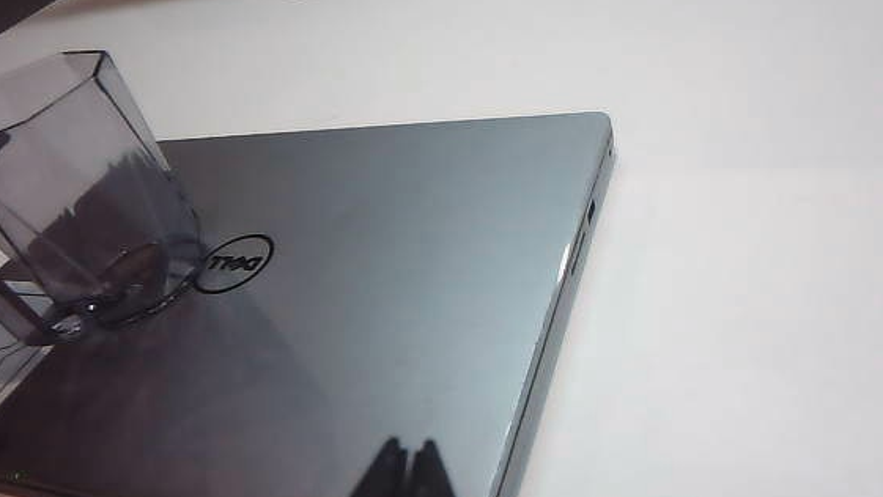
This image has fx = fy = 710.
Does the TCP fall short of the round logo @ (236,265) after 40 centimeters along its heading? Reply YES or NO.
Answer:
NO
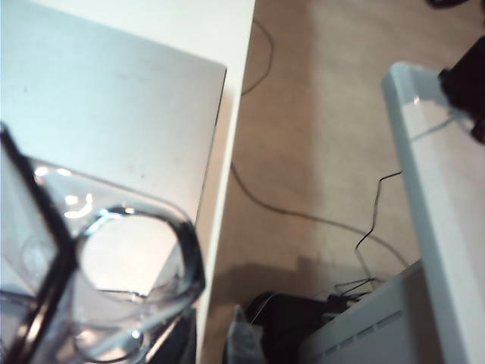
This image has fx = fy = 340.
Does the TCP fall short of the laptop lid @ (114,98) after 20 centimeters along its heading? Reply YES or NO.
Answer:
NO
